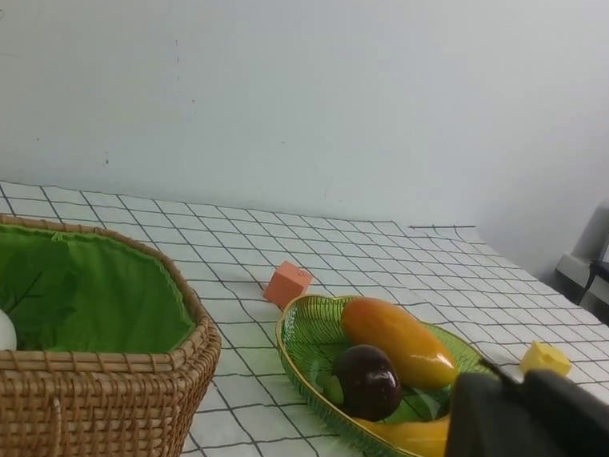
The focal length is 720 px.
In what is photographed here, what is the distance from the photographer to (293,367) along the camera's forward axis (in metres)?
0.59

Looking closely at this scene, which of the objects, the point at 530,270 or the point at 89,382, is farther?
the point at 530,270

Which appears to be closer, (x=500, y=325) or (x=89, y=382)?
(x=89, y=382)

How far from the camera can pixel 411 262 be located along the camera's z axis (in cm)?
104.3

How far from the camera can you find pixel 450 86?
1064 mm

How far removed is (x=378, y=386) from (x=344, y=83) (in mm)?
492

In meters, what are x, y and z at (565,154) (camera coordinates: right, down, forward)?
(0.432, -0.123, 1.268)

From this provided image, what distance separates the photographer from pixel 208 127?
0.90 m

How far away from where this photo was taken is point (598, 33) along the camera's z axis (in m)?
1.15

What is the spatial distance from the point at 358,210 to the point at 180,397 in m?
0.76

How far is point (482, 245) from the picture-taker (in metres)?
1.25

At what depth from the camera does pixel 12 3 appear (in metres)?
0.70

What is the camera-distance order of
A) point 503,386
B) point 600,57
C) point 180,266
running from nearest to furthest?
point 503,386
point 180,266
point 600,57

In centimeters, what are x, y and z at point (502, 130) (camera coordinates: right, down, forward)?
(30.4, -15.1, 116.5)

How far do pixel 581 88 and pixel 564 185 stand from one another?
0.19 meters

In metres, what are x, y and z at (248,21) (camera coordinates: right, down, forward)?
(-0.066, -0.242, 0.847)

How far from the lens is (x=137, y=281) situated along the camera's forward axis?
0.47m

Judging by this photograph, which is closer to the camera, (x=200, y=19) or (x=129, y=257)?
(x=129, y=257)

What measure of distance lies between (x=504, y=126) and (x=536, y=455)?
1.12 meters

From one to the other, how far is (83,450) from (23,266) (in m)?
0.15

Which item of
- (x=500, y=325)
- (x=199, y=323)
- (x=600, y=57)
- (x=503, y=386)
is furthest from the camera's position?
(x=600, y=57)

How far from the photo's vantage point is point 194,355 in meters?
0.40
